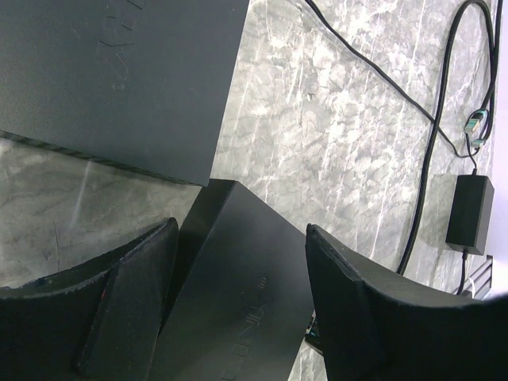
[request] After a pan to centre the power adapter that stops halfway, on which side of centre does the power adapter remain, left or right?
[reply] right
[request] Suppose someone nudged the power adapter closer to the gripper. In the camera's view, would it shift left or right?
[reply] left
